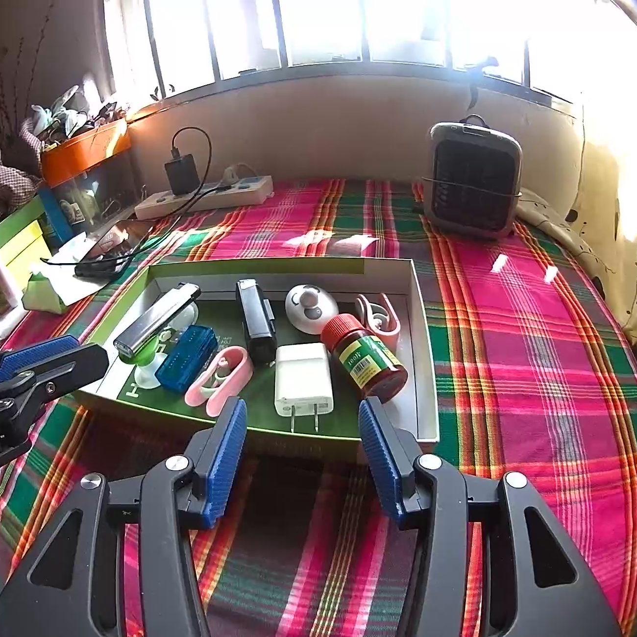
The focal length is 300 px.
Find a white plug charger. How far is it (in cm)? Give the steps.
Position in the image: (303, 379)
Opposite edges: (275, 388), (331, 387)
Size in pixels = sqrt((331 - 275)^2 + (388 - 387)^2) = 56 px
Actual size: about 3.2 cm
Depth = focal length * actual size / size in pixels = 300 * 3.2 / 56 = 17.1 cm
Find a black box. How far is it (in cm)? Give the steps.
Position in the image: (256, 321)
Opposite edges: (243, 325), (273, 319)
Size in pixels = sqrt((273 - 243)^2 + (325 - 319)^2) = 31 px
Actual size: about 2.1 cm
Depth = focal length * actual size / size in pixels = 300 * 2.1 / 31 = 20.3 cm
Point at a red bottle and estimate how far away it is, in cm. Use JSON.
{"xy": [363, 355], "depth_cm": 16.3}
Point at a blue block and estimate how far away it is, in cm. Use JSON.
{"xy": [187, 359], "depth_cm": 19.9}
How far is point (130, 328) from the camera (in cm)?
18.5
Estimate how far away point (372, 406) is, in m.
0.106
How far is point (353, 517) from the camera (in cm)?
13.0
